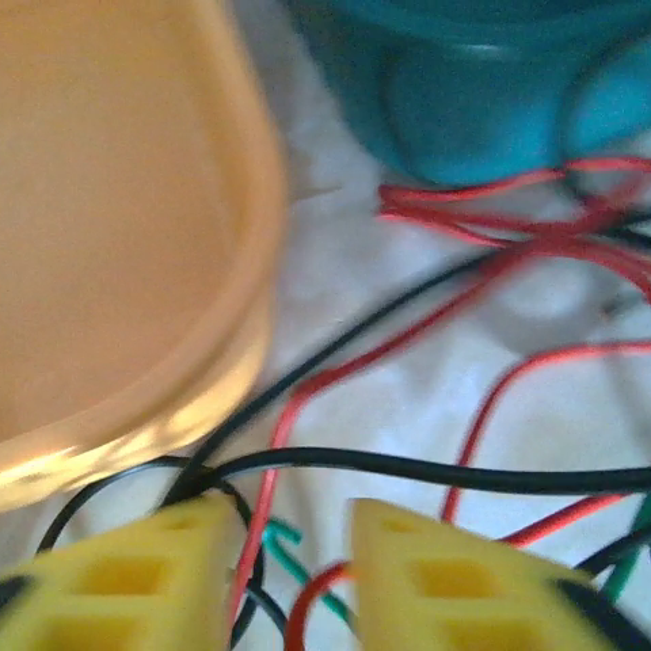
Question: Which direction, left or right, would you tug the teal bin located at x=449, y=87 to get it farther from the middle of the image?
Answer: right

Question: From the point of view of a person staring straight into this camera, is the teal bin located at x=449, y=87 toward their left or right?
Answer: left

